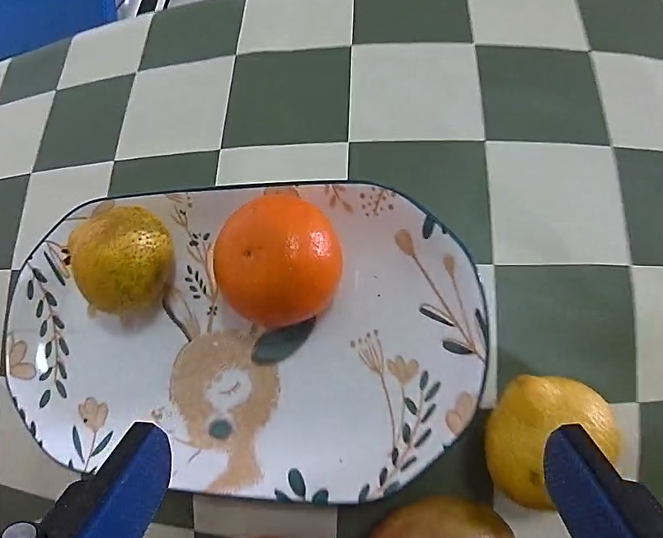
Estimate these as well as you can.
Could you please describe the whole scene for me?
A pale plate decorated with plants and a deer-like animal sits on a green and white checkered surface, holding a bright orange fruit and a smaller yellow-green fruit. A yellow fruit and part of another fruit lie off the plate near the lower right. Two blue gripper fingers reach in from the bottom, and something blue shows in the top left corner.
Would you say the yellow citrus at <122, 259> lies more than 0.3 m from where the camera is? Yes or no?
No.
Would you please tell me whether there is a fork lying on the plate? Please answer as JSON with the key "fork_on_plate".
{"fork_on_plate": "no"}
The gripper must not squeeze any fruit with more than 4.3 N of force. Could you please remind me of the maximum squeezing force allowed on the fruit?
4.3 N
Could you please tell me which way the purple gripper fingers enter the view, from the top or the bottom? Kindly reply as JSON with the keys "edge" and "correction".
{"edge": "bottom", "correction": "The gripper fingers are blue, not purple."}
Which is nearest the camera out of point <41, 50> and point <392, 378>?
point <392, 378>
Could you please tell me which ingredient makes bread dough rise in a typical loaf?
Yeast
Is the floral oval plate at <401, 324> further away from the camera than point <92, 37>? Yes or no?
No.
